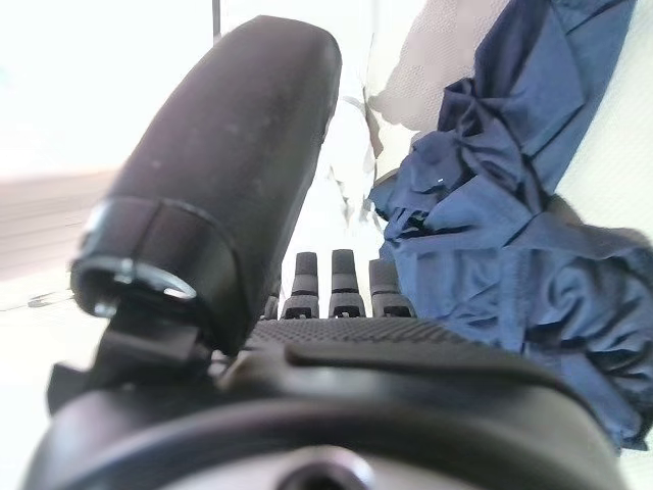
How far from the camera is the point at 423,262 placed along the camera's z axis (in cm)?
34.8

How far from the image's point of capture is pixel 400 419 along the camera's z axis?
0.143 feet

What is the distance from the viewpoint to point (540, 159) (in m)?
0.24

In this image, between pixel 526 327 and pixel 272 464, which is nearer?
pixel 272 464

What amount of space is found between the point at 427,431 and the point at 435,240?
0.30 meters

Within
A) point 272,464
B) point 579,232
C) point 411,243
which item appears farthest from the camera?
point 411,243

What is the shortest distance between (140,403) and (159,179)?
1.34 inches

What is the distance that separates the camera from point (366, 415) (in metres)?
0.04

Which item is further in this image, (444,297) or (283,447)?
(444,297)

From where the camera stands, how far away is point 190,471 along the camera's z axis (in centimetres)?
4.1

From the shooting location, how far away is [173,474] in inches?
1.60

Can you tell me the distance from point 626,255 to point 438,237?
13.3cm

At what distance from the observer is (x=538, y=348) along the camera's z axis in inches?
10.48

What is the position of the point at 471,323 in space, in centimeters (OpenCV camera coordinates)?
(17.1, 8.2, 31.9)

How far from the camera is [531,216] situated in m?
0.25

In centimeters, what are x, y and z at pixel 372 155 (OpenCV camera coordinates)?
(9.3, -11.6, 41.8)

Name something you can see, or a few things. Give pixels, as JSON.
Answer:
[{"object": "blue cloth", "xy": [510, 234]}]

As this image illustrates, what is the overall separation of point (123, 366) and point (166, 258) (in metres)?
0.02
